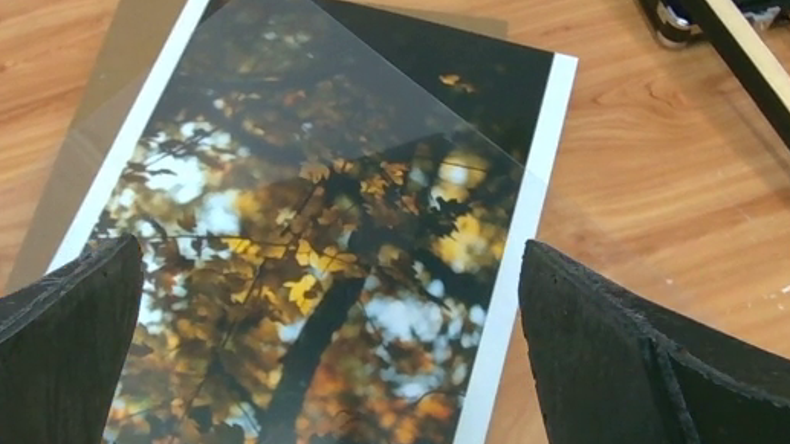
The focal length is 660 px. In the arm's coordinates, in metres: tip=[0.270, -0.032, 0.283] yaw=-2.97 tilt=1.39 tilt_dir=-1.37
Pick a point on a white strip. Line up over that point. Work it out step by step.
White strip: pixel (534, 189)
Going straight down, the gripper lands at: (376, 424)
Error right in the image ≈ 0.107 m
Error up in the image ≈ 0.145 m
Image right, in the arm's axes = (cos(yaw), sin(yaw)) = (cos(-2.97), sin(-2.97)) = (-0.985, -0.171)
Image up, in the arm's axes = (-sin(yaw), cos(yaw)) = (0.171, -0.985)
Move = error right × image right + error up × image up = 0.107 × (-0.985, -0.171) + 0.145 × (0.171, -0.985) = (-0.081, -0.161) m
Goal = tip + move = (0.270, -0.032) + (-0.081, -0.161) = (0.189, -0.193) m
Distance to move = √((-0.081)² + (-0.161)²) = 0.180 m
Lined up to begin with (within 0.02 m)? 0.180 ≥ 0.02, so no
